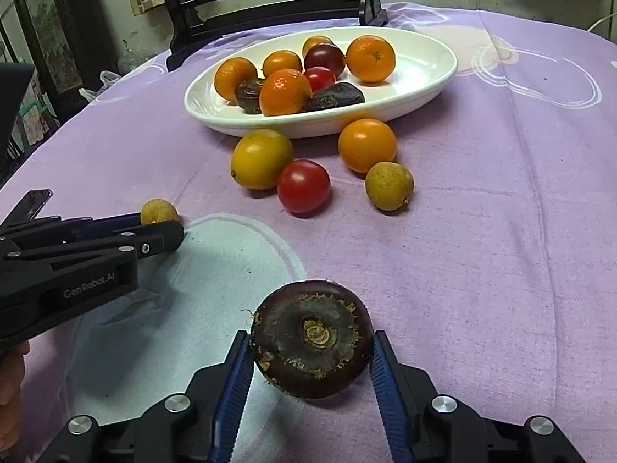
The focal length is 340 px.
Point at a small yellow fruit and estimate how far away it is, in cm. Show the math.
Location: (388, 183)
Edge pixels: (389, 162), (389, 211)
Span in pixels = 211 − 162 = 49 px
Actual span ≈ 2.7 cm
Depth = focal length × actual span ÷ span in pixels = 340 × 2.7 ÷ 49 = 18.7 cm
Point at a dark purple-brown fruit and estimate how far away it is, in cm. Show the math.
Location: (311, 330)
Edge pixels: (250, 339), (371, 339)
Span in pixels = 371 − 250 = 121 px
Actual span ≈ 4.1 cm
Depth = focal length × actual span ÷ span in pixels = 340 × 4.1 ÷ 121 = 11.5 cm
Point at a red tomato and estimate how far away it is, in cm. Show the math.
Location: (303, 186)
Edge pixels: (279, 198), (327, 173)
Span in pixels = √((327 − 279)² + (198 − 173)²) = 54 px
Actual span ≈ 3.1 cm
Depth = focal length × actual span ÷ span in pixels = 340 × 3.1 ÷ 54 = 19.5 cm
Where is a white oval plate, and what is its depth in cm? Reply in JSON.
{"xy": [424, 61], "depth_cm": 28.5}
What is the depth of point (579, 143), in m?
0.188
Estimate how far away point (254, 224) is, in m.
0.200
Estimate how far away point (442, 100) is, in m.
0.257
